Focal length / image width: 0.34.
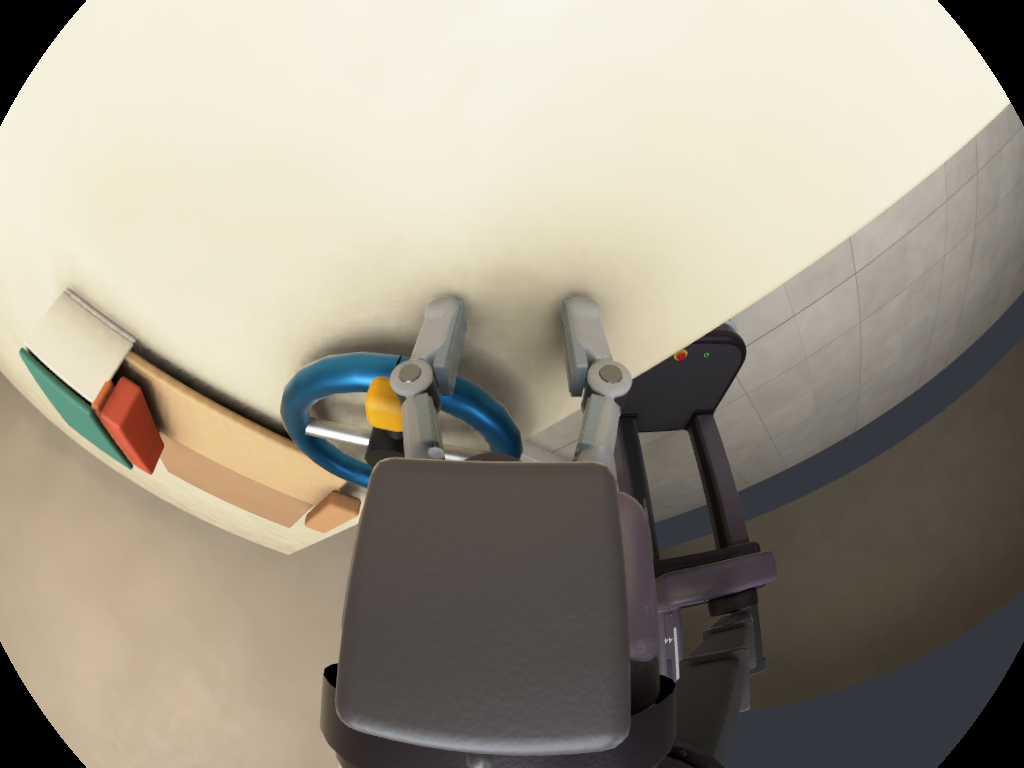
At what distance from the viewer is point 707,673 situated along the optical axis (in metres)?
0.203

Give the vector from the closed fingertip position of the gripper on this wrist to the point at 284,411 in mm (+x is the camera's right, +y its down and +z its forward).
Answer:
(-106, 31, 18)

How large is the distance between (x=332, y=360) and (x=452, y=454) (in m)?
0.077

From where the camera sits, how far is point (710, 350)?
993mm

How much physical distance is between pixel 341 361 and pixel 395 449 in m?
0.051

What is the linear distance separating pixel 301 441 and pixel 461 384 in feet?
0.328

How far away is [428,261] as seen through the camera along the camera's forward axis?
4.30 inches

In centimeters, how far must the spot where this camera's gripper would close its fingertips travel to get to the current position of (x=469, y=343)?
2.7

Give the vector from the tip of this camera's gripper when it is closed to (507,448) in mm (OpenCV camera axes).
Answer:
(-2, 47, 33)

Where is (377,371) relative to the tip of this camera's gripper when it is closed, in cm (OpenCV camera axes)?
(-4.8, 1.4, -0.1)

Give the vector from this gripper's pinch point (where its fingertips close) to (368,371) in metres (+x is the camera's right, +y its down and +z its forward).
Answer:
(-0.052, 0.014, -0.001)

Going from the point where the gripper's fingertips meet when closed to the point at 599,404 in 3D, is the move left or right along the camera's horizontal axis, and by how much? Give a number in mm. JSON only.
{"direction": "right", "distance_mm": 23}

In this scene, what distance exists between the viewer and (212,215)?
84 millimetres

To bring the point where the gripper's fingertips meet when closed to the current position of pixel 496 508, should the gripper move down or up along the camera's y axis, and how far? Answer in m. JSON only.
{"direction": "down", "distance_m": 0.033}

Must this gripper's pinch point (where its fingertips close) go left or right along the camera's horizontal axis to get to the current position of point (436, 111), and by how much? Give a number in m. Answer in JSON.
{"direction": "left", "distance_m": 0.020}

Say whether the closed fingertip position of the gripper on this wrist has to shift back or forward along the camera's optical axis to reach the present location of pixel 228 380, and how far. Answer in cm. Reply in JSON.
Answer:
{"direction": "forward", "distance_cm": 4.1}

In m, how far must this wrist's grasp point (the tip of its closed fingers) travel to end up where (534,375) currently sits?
0.039

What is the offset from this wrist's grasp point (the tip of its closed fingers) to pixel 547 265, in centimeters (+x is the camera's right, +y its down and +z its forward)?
(1.2, -2.1, -0.8)

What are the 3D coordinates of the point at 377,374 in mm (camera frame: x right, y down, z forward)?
(-48, -3, 118)

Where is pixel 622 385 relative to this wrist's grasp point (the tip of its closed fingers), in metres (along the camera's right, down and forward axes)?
(0.030, 0.019, -0.028)
